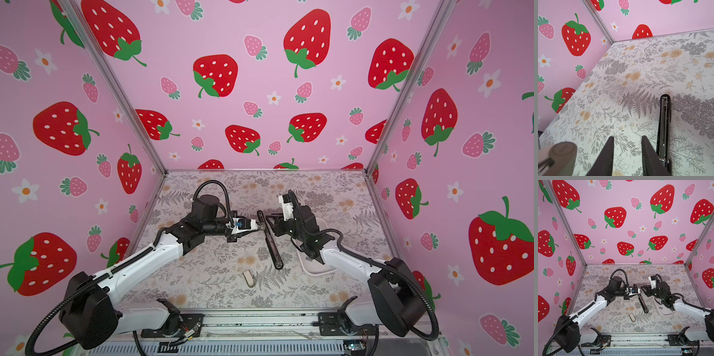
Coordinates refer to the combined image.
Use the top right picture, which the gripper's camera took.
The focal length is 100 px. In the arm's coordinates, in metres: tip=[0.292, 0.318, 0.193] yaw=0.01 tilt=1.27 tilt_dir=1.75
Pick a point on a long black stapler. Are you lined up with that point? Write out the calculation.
Long black stapler: at (663, 126)
Spot straight below the gripper: (666, 166)
Error right in the picture ~ 0.018 m, ignoring height (the point only appears left of the landing spot because of the viewpoint)
Error up in the picture ~ 0.065 m
Picture right, in the arm's axes = (cos(yaw), sin(yaw)) = (cos(0.01), sin(0.01)) = (1.000, 0.010)
Picture up, in the arm's axes = (-sin(yaw), cos(yaw)) = (-0.010, 1.000)
Move = error right * picture right + error up * picture up = 0.018 * (1.000, 0.010) + 0.065 * (-0.010, 1.000) = (0.017, 0.065) m
Target = tip + move = (0.292, 0.318) + (0.017, 0.065) = (0.309, 0.383) m
Distance to move = sqrt(0.017**2 + 0.065**2) = 0.067 m
Lined up (within 0.02 m)? 0.067 >= 0.02, so no
